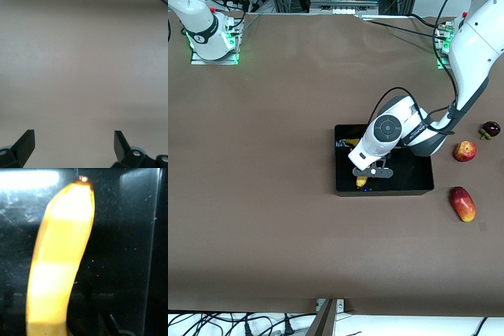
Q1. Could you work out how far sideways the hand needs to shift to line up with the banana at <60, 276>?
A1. Approximately 1.0 centimeters to the right.

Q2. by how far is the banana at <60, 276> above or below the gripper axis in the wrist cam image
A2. Jog 4.8 centimeters up.

